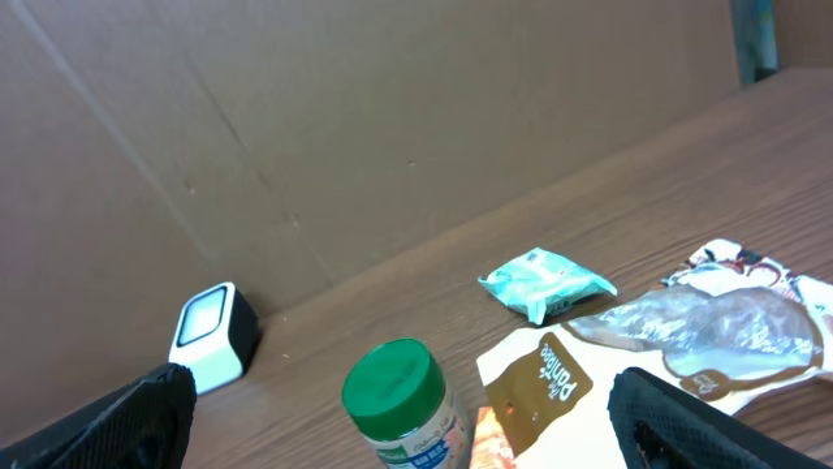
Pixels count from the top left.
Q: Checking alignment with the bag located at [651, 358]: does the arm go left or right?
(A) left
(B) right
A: (B) right
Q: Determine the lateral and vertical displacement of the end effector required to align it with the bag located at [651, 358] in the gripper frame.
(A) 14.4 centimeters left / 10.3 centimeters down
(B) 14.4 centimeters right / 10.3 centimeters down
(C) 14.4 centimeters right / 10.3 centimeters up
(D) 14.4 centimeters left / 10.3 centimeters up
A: (B) 14.4 centimeters right / 10.3 centimeters down
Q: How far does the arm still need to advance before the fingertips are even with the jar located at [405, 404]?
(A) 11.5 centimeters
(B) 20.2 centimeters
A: (A) 11.5 centimeters
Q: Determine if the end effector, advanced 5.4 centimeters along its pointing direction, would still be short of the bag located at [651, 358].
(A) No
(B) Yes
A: (B) Yes
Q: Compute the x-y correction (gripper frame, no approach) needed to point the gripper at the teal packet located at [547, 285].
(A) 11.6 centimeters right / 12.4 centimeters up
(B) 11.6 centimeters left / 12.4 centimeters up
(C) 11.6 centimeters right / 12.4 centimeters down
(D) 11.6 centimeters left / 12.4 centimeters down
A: (C) 11.6 centimeters right / 12.4 centimeters down
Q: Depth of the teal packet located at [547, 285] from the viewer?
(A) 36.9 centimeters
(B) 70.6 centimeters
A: (A) 36.9 centimeters
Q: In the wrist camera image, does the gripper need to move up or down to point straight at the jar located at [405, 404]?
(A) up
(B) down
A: (B) down
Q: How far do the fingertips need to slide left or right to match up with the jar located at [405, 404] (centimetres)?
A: 0.5 centimeters left
